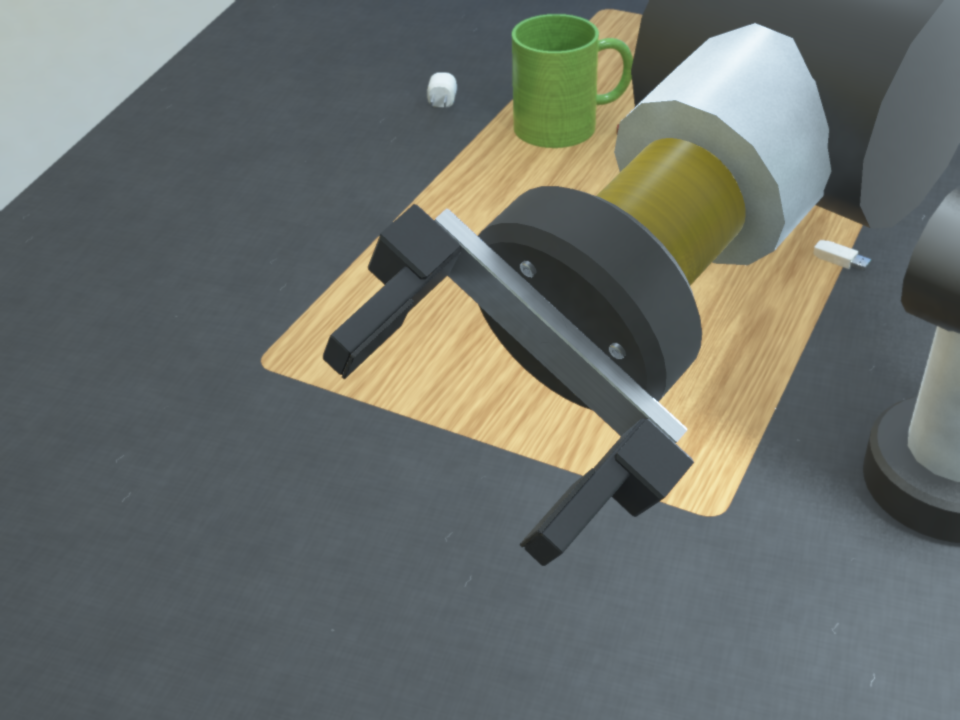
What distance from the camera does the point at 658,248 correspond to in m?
0.335

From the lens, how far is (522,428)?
33.94 inches

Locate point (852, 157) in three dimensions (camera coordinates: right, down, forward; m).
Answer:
(0.114, -0.062, 0.375)

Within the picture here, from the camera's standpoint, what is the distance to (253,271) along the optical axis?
1.016 meters

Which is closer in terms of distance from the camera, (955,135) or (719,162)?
(719,162)

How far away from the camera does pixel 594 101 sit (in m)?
1.145

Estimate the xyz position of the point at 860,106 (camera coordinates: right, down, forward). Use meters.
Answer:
(0.115, -0.076, 0.368)

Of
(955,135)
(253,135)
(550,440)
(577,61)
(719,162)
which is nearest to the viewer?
(719,162)

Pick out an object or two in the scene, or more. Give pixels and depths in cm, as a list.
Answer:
- mug [560, 79]: 110.4 cm

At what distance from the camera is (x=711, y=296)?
970 millimetres

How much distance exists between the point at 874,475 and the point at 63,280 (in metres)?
0.657

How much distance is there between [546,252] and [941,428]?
497 millimetres

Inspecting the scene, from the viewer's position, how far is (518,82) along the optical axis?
1.128 metres

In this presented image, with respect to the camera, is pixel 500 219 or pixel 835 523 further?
pixel 835 523

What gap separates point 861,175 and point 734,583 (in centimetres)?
42.4

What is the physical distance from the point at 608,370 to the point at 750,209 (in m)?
0.077

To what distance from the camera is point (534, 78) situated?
3.638 ft

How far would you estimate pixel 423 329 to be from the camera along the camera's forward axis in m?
0.950
